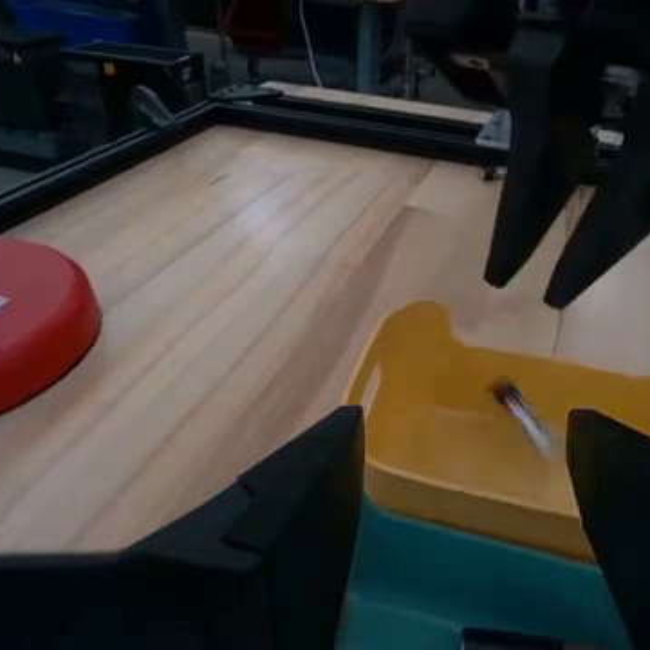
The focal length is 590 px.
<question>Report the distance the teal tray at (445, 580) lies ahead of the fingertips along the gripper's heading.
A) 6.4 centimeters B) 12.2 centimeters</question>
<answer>A</answer>
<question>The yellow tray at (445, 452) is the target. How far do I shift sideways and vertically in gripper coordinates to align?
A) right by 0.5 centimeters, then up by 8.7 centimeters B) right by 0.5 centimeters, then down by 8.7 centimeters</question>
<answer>B</answer>
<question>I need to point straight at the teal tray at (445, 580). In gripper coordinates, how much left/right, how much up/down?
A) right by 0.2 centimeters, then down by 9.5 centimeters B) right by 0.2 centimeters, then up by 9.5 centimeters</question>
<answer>A</answer>
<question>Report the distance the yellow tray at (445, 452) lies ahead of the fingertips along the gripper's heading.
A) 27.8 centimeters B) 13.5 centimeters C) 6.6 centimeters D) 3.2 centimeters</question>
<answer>B</answer>
